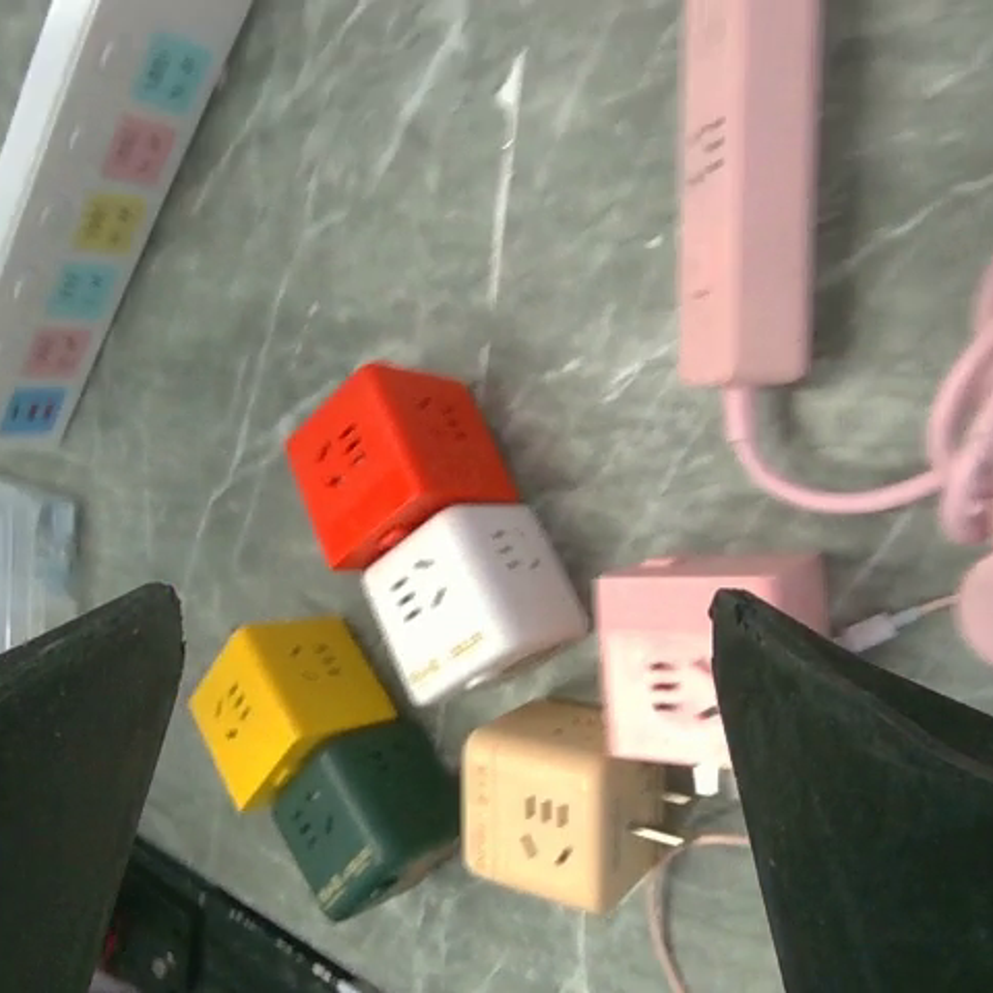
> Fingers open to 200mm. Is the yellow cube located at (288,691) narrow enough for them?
yes
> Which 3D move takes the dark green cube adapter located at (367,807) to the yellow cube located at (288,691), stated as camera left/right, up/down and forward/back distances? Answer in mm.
left by 35mm, up by 42mm, forward by 17mm
